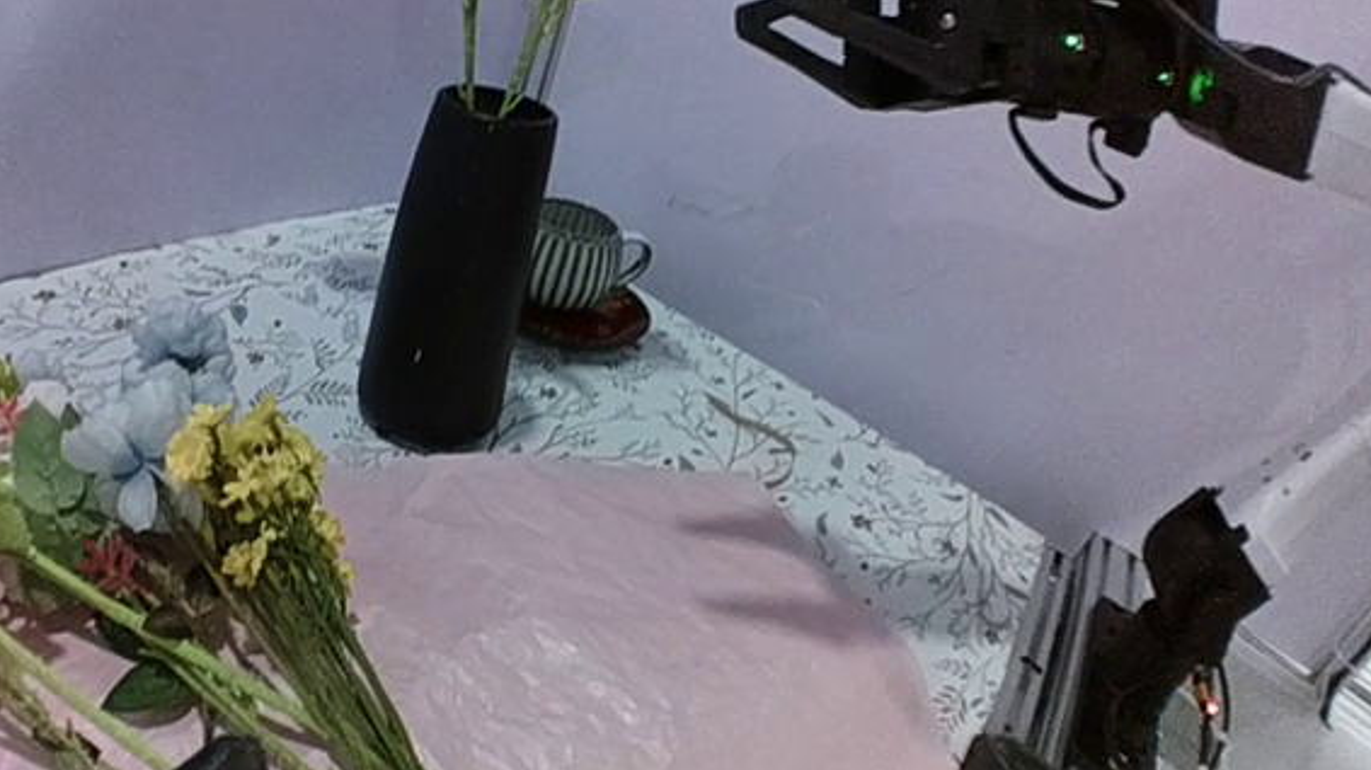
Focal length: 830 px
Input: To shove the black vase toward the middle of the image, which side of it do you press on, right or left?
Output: left
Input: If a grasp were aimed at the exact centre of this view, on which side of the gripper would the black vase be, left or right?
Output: left
